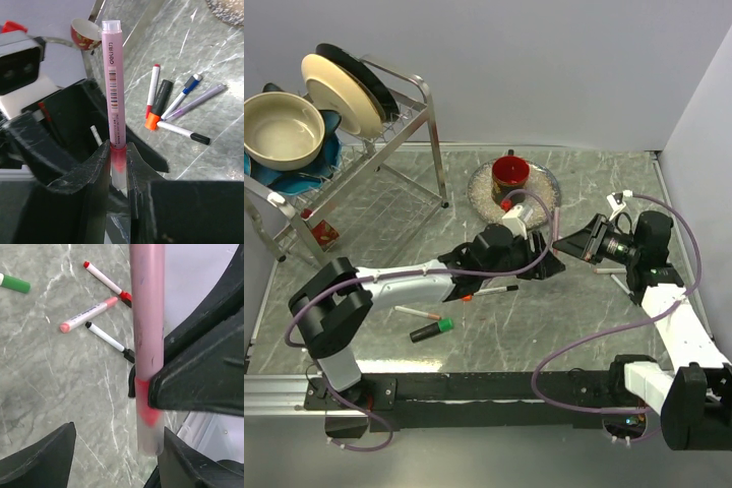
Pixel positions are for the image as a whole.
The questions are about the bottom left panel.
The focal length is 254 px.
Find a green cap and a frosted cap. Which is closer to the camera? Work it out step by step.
Green cap: pixel (15, 286), depth: about 27.8 cm
Frosted cap: pixel (149, 434), depth: about 10.8 cm
Depths: 10.8 < 27.8
Closer: frosted cap
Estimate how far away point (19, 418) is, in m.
0.268
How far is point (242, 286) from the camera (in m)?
0.116
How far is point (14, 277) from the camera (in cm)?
28.6
